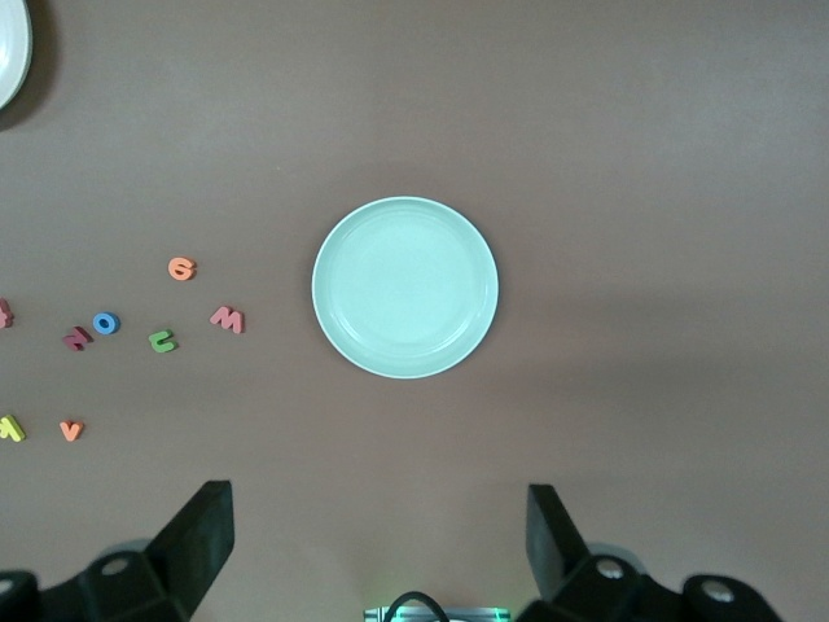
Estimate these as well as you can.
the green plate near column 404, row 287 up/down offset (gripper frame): up by 43 mm
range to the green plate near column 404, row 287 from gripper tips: 403 mm
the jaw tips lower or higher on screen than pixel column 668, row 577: higher
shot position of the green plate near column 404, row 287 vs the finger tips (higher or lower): higher
